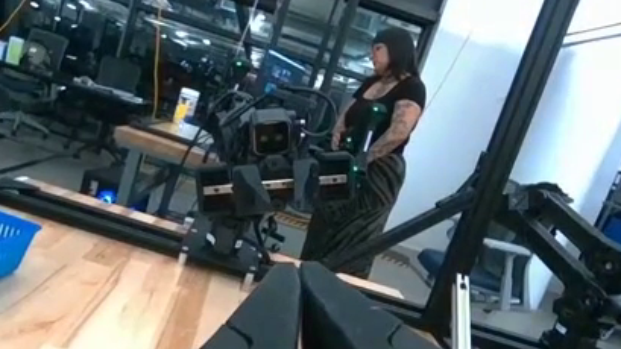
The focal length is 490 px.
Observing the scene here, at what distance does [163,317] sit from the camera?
1.781 feet

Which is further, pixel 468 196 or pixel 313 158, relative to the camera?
pixel 468 196

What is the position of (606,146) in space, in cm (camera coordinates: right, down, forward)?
(235.8, -21.8, 423.1)

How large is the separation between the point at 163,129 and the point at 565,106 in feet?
11.148

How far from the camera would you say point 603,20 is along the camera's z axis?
3.763m

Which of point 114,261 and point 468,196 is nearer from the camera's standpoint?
point 114,261

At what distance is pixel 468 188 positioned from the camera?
776 mm

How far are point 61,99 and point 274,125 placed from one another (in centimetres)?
438.6

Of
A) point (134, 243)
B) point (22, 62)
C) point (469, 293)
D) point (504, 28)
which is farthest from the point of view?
point (504, 28)

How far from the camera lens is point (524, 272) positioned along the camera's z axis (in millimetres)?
2927

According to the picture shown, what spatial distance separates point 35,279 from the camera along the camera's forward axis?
0.522m

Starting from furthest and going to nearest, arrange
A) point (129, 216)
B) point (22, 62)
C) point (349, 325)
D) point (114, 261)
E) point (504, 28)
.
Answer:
point (504, 28) > point (22, 62) > point (129, 216) > point (114, 261) > point (349, 325)

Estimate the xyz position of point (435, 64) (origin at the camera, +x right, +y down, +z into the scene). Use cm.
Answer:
(106.0, -94.8, 446.2)

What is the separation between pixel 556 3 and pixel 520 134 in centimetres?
18.7

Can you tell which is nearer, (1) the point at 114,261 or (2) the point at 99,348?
(2) the point at 99,348

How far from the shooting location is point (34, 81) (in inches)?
165.79

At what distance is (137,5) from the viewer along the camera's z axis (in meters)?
4.192

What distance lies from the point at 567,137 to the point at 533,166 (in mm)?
337

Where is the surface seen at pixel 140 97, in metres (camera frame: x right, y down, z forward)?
(-1.489, -0.671, 4.199)

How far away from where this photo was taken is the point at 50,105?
431.1 cm

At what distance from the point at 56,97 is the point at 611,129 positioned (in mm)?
4718

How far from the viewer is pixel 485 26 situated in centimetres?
444.0

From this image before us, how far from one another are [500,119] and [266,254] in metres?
0.414
